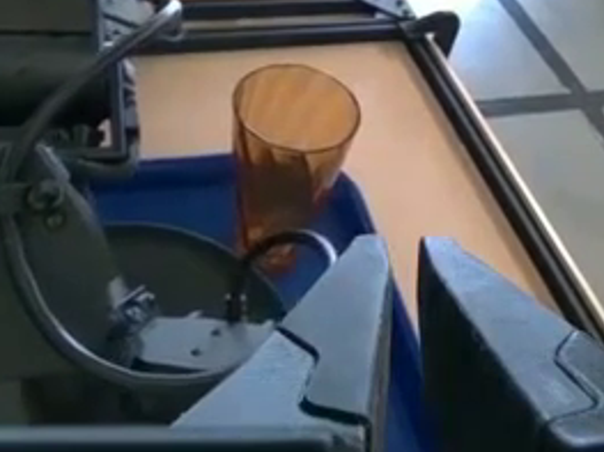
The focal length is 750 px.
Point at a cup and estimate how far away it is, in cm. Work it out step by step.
Position in the image: (297, 111)
Endpoints: (296, 65), (296, 228)
Size in pixels = 228 - 65 = 163 px
True size ~ 12.3 cm
Distance from the camera = focal length * true size / size in pixels = 750 * 12.3 / 163 = 56.6 cm
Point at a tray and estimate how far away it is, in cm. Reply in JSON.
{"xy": [175, 191], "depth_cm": 67.6}
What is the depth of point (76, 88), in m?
0.28
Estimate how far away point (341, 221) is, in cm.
67.7
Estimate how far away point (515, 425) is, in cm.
6.7
